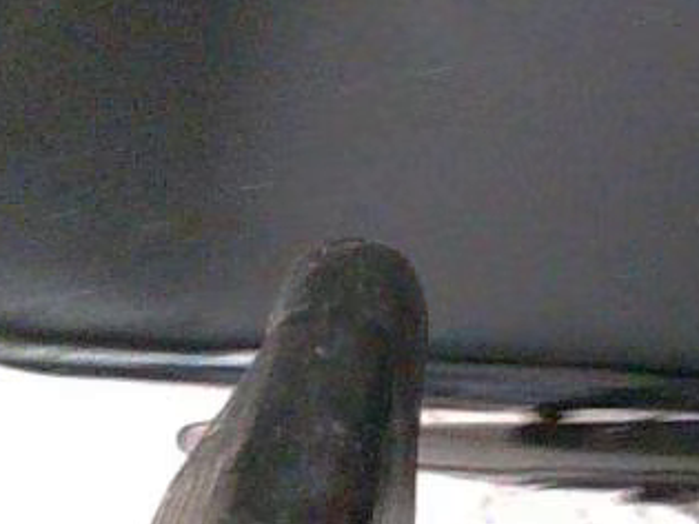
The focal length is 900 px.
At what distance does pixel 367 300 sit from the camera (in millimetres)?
78

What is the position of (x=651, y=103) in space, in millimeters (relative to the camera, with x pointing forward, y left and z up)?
(272, -94, 50)

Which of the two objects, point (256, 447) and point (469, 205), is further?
point (469, 205)

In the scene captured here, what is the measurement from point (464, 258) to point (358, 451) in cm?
21.0

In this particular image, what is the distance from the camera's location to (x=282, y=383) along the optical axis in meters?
0.069

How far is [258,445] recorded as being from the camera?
0.210ft

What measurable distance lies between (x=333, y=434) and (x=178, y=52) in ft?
0.822

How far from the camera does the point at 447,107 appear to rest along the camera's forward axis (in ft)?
0.919

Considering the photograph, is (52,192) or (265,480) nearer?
(265,480)

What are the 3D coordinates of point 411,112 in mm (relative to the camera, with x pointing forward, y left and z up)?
(281, -20, 46)

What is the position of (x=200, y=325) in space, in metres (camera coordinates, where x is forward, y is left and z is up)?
(0.278, 0.043, -0.019)

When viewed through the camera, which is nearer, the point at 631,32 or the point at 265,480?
the point at 265,480

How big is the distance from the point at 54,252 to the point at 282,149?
0.076m

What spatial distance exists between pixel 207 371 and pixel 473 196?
9.6 cm

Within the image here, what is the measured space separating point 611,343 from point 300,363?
0.682ft

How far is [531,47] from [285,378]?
233 mm

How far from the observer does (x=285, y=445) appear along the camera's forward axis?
6.3 cm

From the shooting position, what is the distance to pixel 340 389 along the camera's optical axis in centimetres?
6.7

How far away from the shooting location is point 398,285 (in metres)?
0.084

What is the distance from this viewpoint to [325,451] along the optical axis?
0.063 m

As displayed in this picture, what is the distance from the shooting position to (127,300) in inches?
11.13
